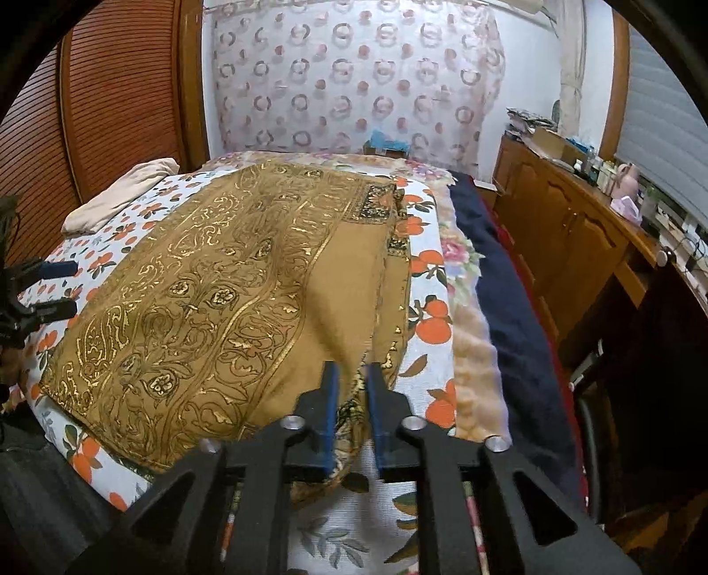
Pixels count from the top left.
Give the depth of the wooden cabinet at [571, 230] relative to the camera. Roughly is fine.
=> 96 cm
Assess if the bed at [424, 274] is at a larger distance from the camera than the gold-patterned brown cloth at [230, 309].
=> yes
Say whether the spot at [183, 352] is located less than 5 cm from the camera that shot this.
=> no
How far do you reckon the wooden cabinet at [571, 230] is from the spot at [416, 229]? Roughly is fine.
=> 119 cm
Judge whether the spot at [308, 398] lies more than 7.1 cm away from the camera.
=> yes
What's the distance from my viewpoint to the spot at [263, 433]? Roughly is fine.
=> 7 cm
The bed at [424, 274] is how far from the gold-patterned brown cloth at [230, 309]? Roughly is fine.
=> 14 cm
